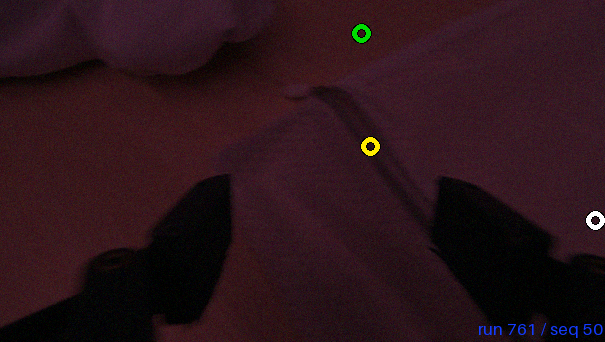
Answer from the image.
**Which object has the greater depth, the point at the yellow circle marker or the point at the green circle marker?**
the point at the green circle marker

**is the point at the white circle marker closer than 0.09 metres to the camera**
no

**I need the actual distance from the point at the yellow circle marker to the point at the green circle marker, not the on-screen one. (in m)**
0.109 metres

